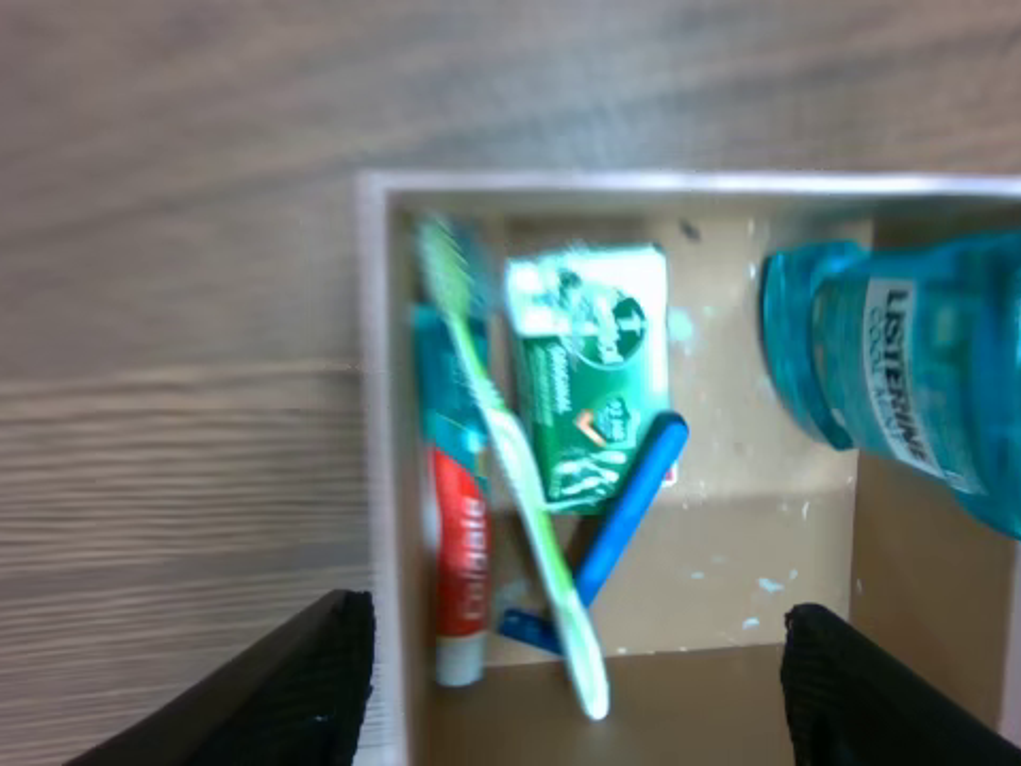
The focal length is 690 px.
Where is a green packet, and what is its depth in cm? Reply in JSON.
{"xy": [583, 290], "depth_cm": 22.3}
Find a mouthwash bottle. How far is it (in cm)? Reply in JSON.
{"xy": [951, 350], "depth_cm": 16.1}
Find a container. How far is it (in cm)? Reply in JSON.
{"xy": [792, 522], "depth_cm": 28.3}
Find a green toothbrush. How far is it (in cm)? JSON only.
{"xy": [447, 273], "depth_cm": 22.0}
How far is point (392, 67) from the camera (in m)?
0.231
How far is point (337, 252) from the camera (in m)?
0.239
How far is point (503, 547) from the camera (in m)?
0.262
